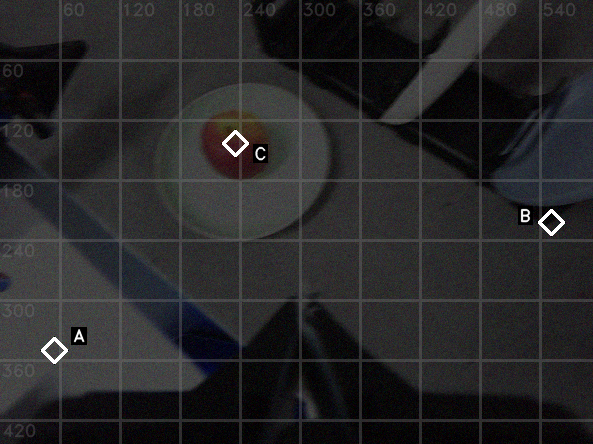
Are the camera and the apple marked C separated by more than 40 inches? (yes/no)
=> No.
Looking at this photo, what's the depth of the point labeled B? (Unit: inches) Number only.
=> 18.2
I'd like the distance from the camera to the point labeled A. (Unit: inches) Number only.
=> 18.4
